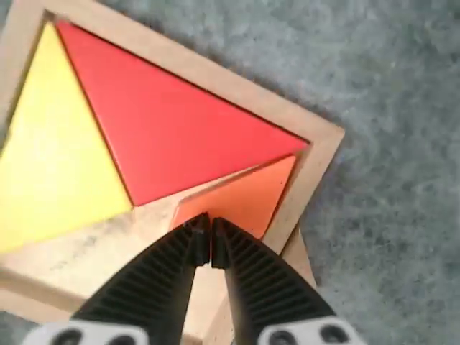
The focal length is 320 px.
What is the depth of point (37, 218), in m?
0.119
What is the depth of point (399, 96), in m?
0.128
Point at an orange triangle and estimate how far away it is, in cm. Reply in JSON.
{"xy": [251, 200], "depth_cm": 12.6}
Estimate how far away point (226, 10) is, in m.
0.118
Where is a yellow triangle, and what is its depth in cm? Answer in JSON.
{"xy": [58, 159], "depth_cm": 11.5}
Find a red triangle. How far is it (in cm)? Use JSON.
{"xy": [173, 129], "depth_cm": 11.6}
